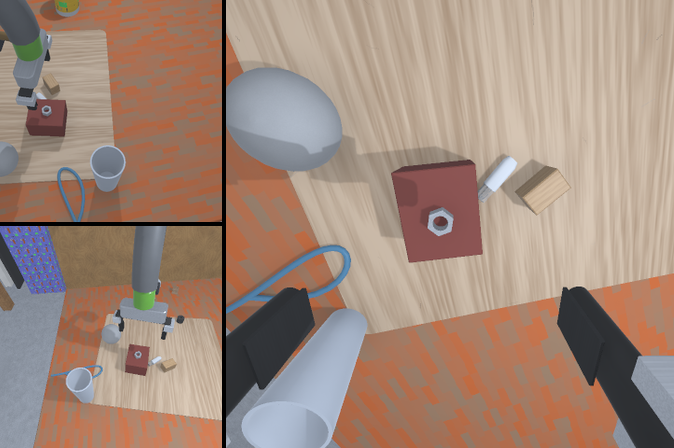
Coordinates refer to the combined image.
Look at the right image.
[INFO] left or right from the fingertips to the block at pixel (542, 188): right
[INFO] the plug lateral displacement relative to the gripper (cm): right: 4.5
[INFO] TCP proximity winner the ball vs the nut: nut
